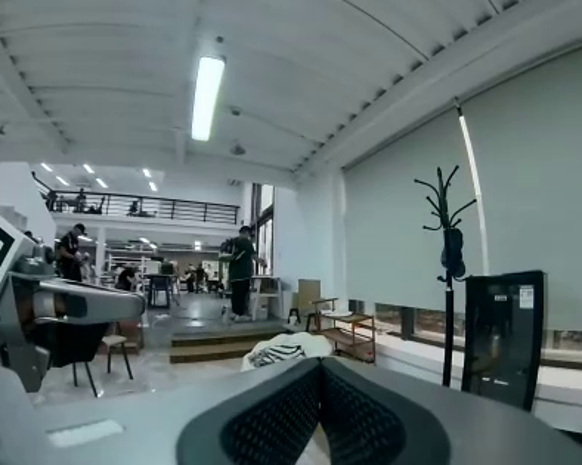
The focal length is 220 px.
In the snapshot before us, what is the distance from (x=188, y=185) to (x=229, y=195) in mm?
925

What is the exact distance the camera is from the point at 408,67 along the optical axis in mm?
1557

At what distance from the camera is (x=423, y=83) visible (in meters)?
1.492

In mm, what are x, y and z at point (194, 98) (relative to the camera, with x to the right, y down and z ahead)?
(-821, -1107, 1681)

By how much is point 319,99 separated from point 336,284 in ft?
6.849

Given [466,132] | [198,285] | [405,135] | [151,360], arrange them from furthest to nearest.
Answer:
[198,285]
[151,360]
[405,135]
[466,132]

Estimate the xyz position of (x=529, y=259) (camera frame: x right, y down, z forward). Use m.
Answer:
(1.480, 0.145, 0.924)

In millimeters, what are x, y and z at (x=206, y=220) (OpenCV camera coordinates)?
(-1775, -255, 4626)

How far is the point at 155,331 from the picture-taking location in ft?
9.605

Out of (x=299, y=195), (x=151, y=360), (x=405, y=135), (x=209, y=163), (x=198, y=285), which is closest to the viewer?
(x=405, y=135)

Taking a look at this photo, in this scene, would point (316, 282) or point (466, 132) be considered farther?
point (316, 282)

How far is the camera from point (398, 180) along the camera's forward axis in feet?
6.741

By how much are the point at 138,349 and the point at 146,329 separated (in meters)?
0.541

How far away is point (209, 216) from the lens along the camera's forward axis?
467.1 centimetres

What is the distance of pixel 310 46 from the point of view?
1506 mm

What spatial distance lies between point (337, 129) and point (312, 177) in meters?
0.912

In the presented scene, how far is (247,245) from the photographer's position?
348.6cm

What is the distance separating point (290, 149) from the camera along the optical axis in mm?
3105

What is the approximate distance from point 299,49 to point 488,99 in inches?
61.01

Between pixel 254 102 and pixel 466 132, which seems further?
pixel 254 102

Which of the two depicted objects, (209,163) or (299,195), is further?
(299,195)

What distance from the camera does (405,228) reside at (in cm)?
193.3

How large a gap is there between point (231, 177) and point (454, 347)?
3.472 m
